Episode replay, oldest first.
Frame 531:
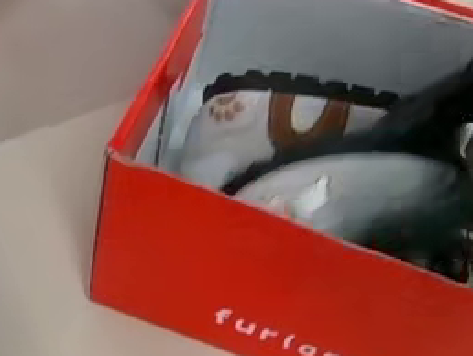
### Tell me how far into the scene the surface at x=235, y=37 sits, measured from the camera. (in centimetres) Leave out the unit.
34.4

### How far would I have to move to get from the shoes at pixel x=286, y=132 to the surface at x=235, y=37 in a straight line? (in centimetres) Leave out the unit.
6.1

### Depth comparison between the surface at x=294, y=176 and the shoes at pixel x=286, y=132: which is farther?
shoes at pixel x=286, y=132

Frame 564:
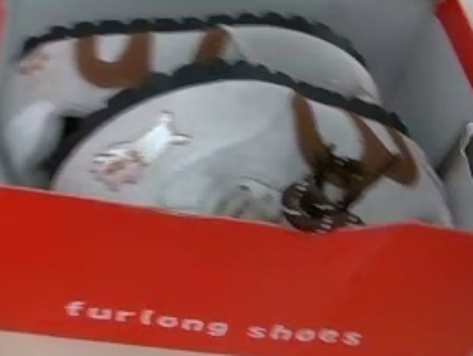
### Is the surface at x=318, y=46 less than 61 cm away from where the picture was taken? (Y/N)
Y

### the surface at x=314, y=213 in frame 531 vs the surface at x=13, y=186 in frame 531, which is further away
surface at x=13, y=186 in frame 531

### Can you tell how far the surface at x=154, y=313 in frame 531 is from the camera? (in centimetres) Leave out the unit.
27.7

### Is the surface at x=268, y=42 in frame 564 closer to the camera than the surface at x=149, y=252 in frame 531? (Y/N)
N

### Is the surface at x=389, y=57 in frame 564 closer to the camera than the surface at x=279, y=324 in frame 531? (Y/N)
N

